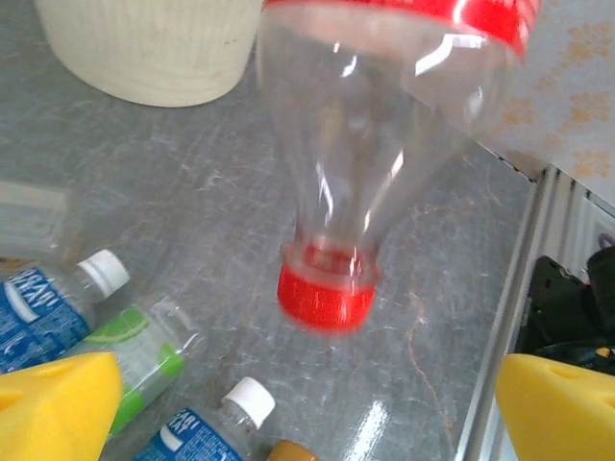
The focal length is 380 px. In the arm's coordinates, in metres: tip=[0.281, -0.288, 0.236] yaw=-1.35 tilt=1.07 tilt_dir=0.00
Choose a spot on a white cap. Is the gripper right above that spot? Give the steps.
White cap: at (248, 394)
Going straight down, the gripper lands at: (213, 431)
Gap right in the image ≈ 0.023 m
Gap up in the image ≈ 0.025 m
Image right, in the arm's axes = (cos(yaw), sin(yaw)) = (cos(-1.35), sin(-1.35)) = (0.219, -0.976)
Image up, in the arm's axes = (-sin(yaw), cos(yaw)) = (0.976, 0.219)
Move = gap right × image right + gap up × image up = 0.023 × (0.219, -0.976) + 0.025 × (0.976, 0.219) = (0.029, -0.017) m
Target = tip + move = (0.281, -0.288) + (0.029, -0.017) = (0.310, -0.305) m
Length of the move = √(0.029² + (-0.017)²) = 0.034 m
Lined up (within 0.02 m)? 0.034 ≥ 0.02, so no
